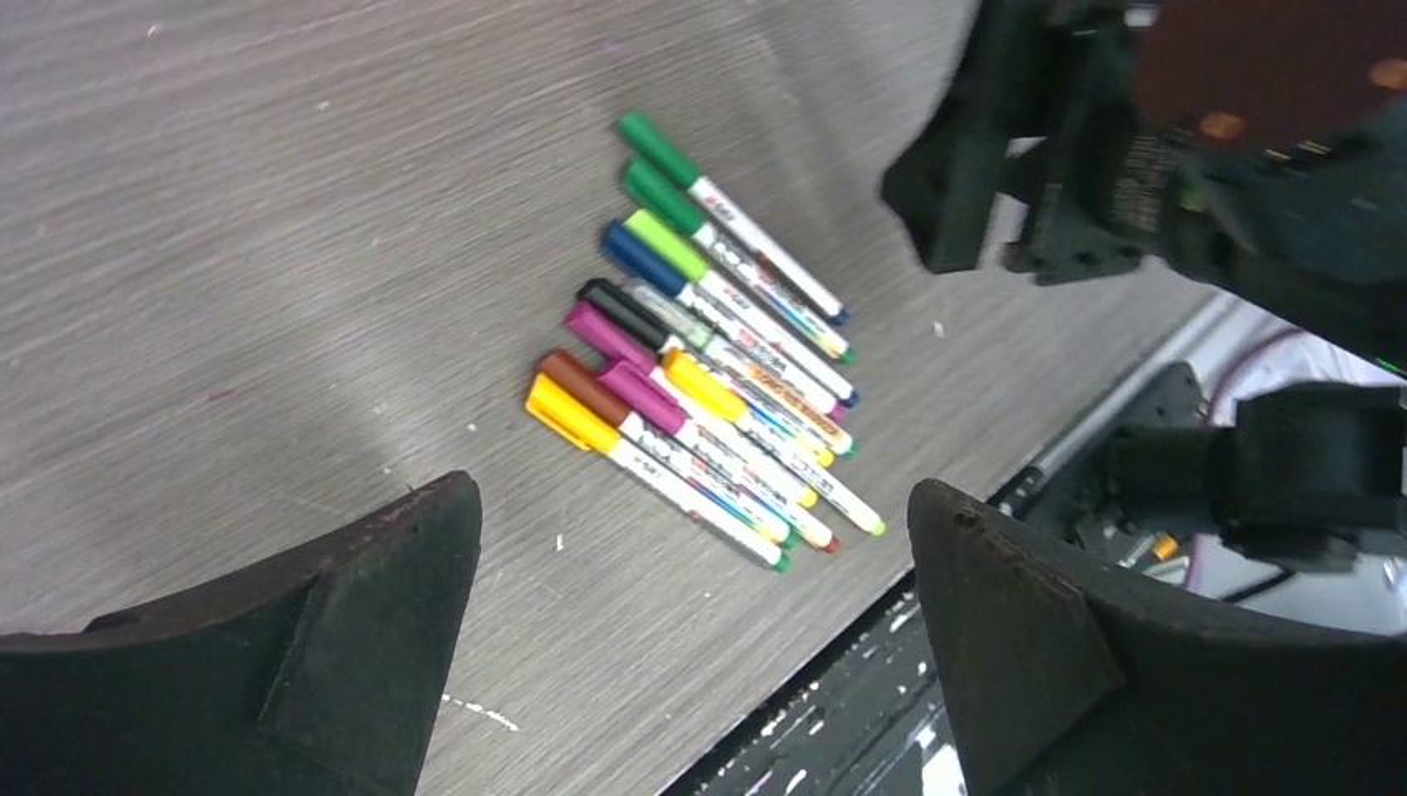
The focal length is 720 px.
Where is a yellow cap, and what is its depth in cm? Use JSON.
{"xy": [555, 407], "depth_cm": 28.4}
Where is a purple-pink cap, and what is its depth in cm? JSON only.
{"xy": [623, 377], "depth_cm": 29.3}
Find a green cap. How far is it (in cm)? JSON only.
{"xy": [637, 128], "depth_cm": 31.0}
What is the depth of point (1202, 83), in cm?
12.8
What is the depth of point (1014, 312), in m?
0.420
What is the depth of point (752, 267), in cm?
33.3
